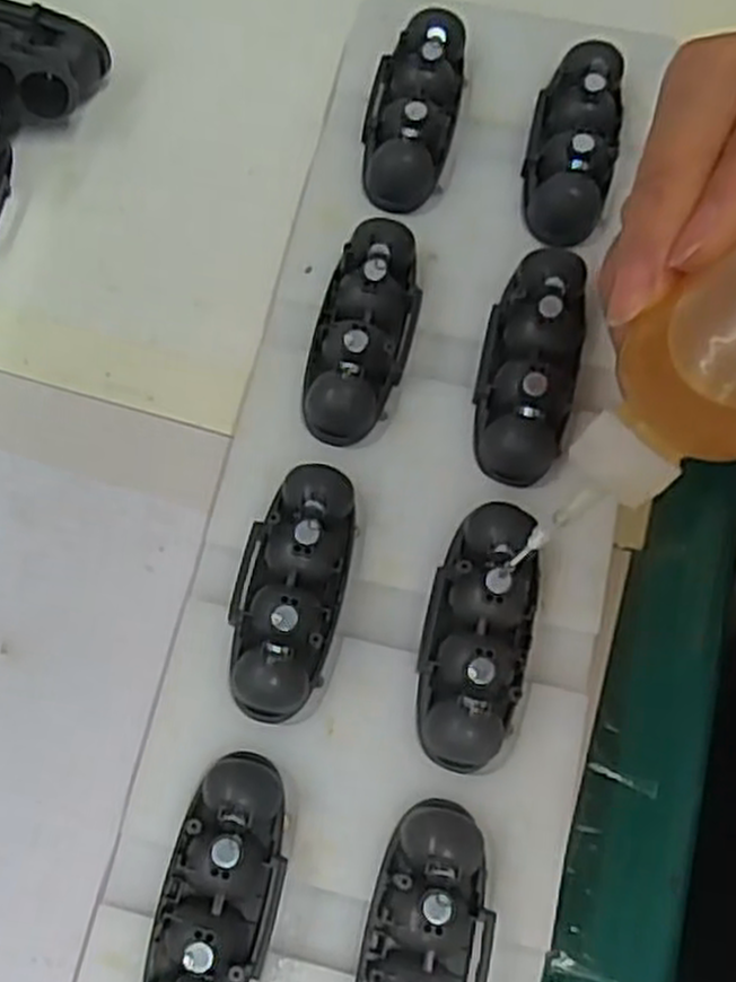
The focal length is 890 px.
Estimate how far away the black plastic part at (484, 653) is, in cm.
20.8
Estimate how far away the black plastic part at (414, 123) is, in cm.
25.5
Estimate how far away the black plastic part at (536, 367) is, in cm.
22.9
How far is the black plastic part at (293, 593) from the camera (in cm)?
21.5
